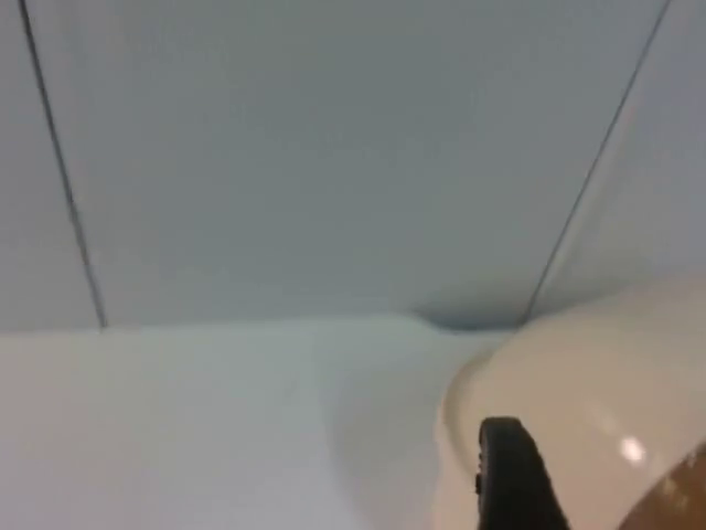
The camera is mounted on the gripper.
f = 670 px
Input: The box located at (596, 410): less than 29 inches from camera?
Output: Yes.
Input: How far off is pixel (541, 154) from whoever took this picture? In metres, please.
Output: 0.528 metres or so.
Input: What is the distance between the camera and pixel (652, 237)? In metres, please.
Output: Roughly 0.619 metres from the viewpoint.
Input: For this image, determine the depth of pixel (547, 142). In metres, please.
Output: Looks like 0.521 metres.
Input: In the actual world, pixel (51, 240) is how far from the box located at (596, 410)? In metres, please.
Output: My estimate is 0.401 metres.
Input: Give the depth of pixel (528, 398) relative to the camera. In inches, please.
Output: It's roughly 13.8 inches from the lens.
